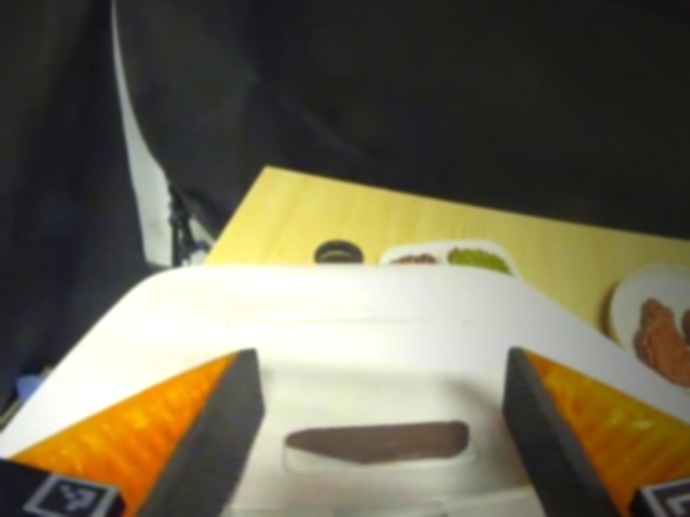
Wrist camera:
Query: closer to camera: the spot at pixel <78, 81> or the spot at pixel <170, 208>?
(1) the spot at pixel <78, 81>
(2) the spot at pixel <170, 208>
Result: (1)
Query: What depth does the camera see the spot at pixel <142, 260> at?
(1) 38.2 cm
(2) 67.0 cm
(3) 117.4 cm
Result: (3)
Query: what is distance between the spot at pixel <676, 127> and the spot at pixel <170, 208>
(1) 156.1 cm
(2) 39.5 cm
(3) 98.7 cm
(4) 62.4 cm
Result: (3)
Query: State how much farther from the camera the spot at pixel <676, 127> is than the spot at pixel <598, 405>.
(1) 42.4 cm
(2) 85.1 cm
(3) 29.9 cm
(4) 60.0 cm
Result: (1)
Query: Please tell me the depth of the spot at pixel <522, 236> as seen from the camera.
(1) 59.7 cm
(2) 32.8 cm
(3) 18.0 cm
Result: (1)
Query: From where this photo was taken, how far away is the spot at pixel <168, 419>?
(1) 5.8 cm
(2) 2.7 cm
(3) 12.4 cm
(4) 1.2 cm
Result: (3)
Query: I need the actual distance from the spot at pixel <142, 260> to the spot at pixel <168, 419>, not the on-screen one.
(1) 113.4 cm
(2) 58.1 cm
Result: (1)
